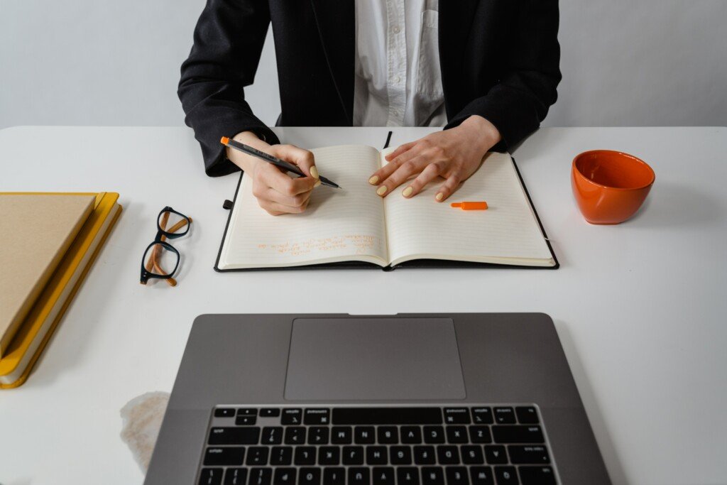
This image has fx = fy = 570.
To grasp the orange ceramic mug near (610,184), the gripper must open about 0.096 meters.
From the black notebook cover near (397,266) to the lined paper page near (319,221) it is 0.106 meters.
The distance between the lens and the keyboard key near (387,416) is 0.501 meters.
